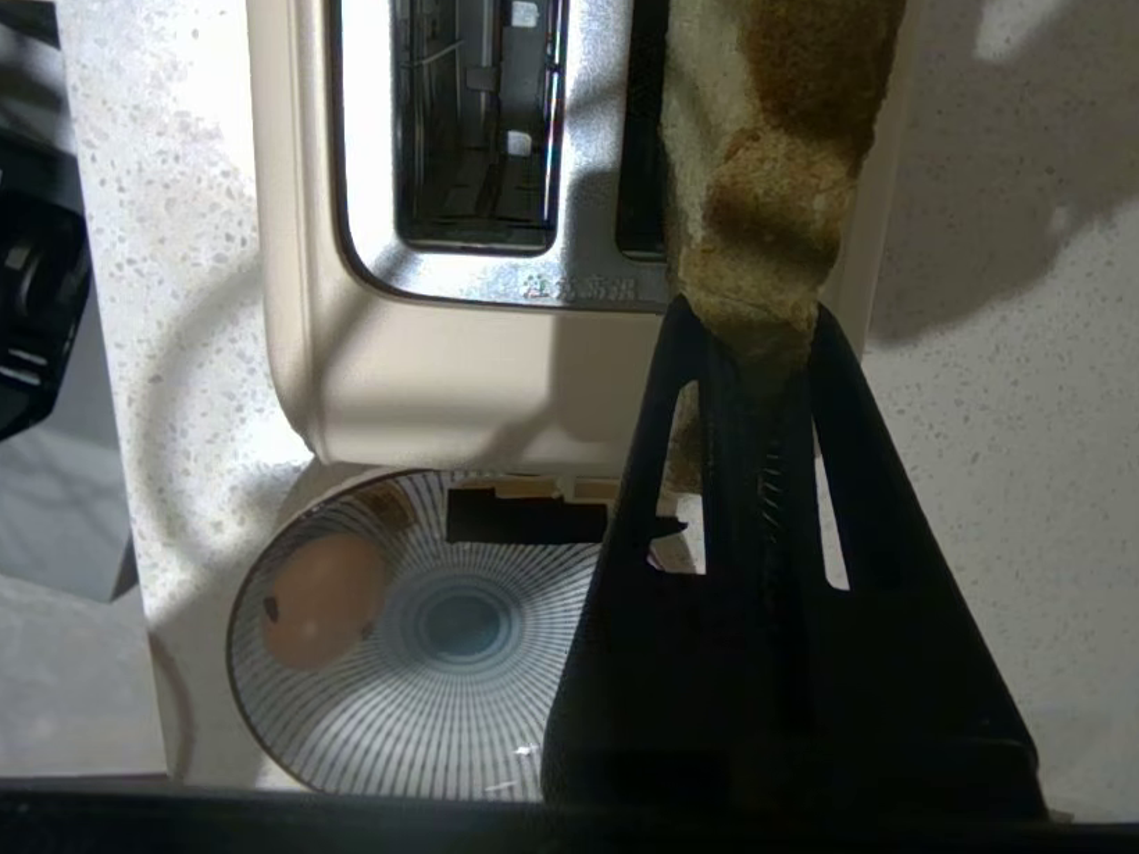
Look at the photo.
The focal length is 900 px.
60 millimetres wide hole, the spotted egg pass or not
Yep
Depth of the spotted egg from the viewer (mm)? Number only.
337
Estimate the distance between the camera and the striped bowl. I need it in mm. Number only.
378
